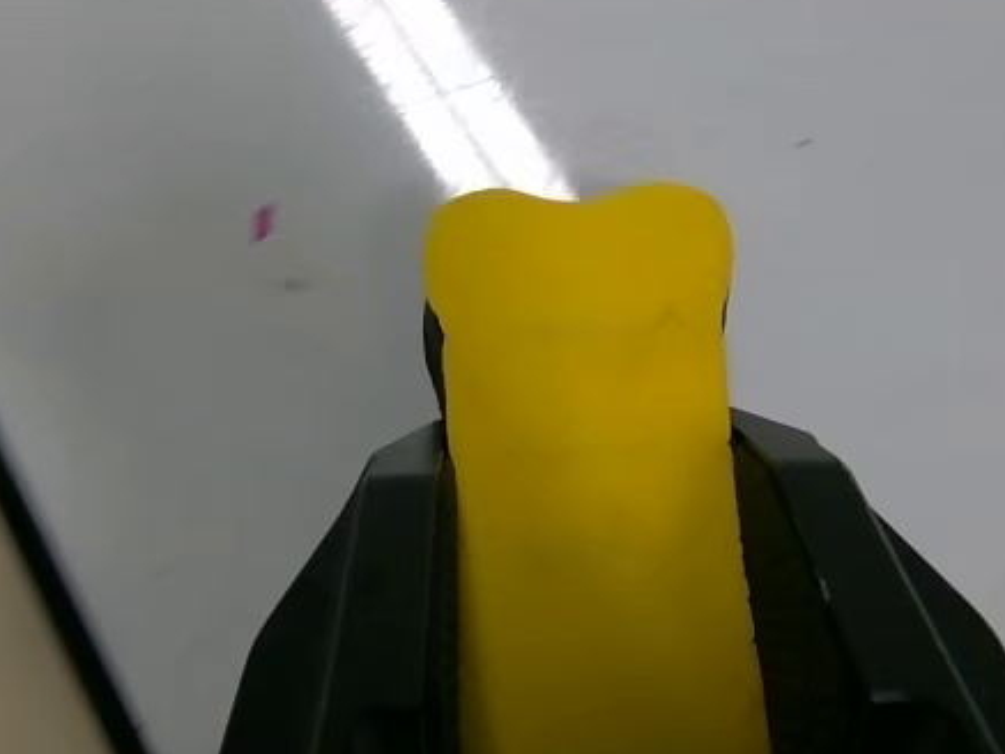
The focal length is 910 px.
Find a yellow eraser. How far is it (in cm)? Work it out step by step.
Location: (594, 511)
Endpoints: (461, 540), (736, 520)
Span in pixels = √((736 − 461)² + (540 − 520)²) = 276 px
Actual span ≈ 2.4 cm
Depth = focal length × actual span / span in pixels = 910 × 2.4 / 276 = 7.9 cm
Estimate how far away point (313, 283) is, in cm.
12.3
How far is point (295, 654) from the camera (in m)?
0.07
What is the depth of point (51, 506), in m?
0.12
